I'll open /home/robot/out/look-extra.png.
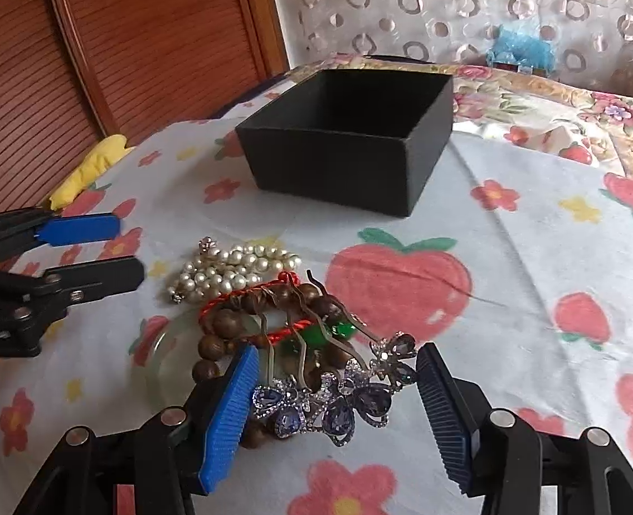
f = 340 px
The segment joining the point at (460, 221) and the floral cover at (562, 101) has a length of 109.8cm.
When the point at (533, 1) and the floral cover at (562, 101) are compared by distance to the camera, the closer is the floral cover at (562, 101).
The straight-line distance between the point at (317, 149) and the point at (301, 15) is 221.4cm.
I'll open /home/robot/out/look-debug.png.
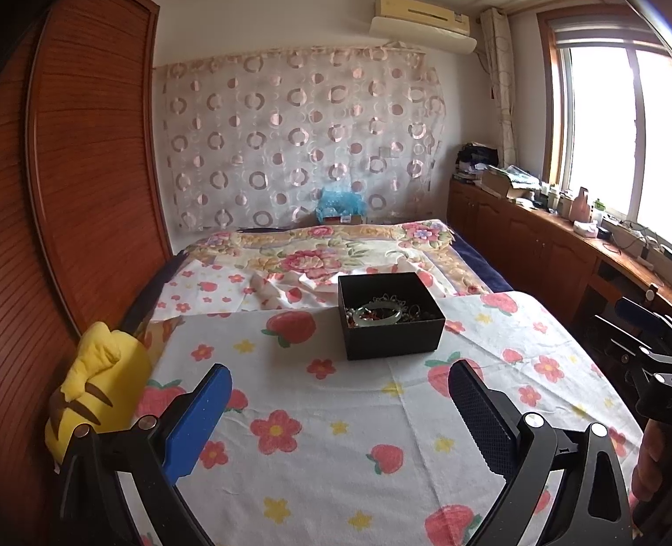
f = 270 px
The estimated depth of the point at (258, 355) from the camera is 34.4cm.
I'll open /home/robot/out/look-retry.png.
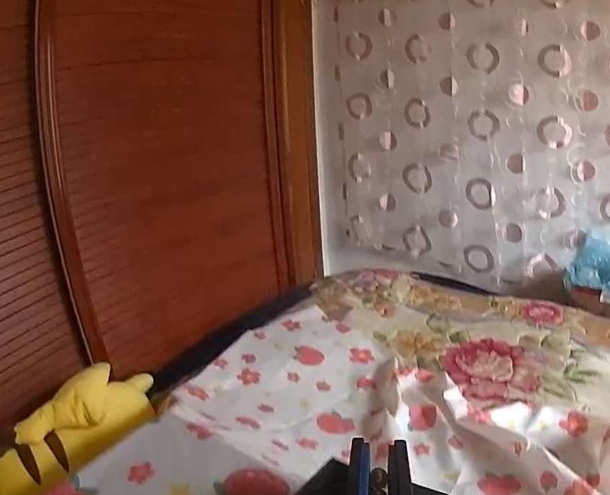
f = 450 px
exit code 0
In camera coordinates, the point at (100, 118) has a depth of 90.1cm.
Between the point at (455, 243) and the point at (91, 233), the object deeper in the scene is the point at (455, 243).
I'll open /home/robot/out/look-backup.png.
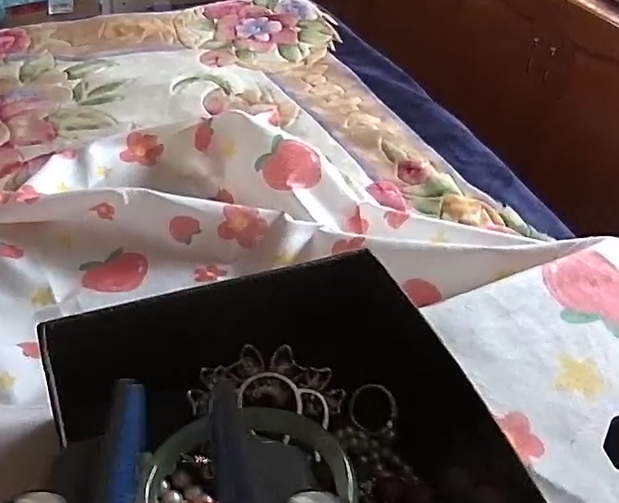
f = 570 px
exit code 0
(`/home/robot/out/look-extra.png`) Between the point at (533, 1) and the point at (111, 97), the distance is 195.9cm.
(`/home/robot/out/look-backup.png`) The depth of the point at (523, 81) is 138.9cm.
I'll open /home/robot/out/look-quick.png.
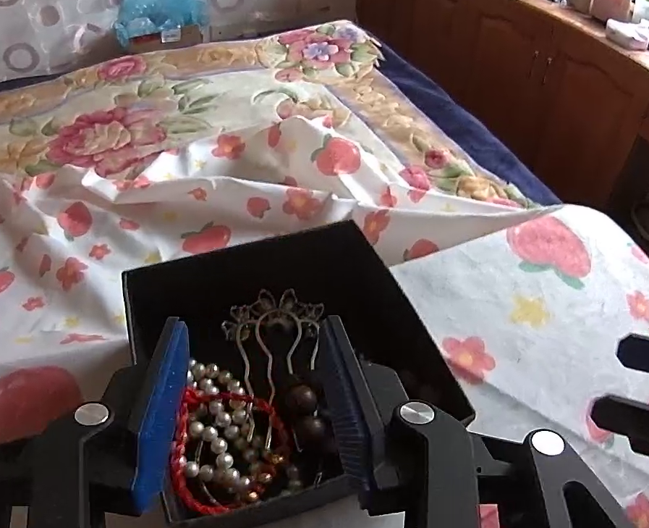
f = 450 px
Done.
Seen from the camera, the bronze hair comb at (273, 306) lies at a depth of 25.1cm.
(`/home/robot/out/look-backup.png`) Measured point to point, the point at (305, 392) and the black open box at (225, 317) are 4.7cm apart.
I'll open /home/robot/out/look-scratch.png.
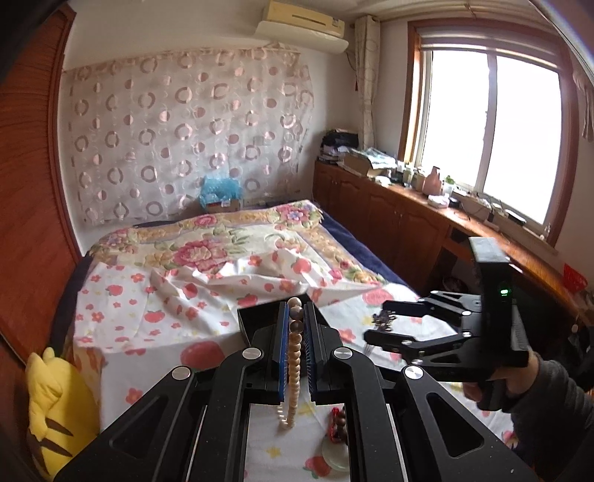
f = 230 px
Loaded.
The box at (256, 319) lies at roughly 37.3cm from the camera.
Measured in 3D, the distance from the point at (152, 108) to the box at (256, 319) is 188.3cm.
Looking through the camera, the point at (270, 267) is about 97.5cm away.
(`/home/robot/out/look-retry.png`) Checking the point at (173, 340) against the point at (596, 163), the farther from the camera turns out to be the point at (596, 163).
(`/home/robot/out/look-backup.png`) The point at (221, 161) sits 73.2cm from the camera.
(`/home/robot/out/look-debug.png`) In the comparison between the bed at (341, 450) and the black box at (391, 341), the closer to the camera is the bed.
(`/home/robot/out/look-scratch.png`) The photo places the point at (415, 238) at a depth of 139.0cm.
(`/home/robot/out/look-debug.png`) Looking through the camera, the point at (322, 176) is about 204.9cm away.
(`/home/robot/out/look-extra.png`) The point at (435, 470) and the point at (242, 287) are 13.1cm apart.
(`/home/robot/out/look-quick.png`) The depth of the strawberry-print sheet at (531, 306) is 28.6cm.
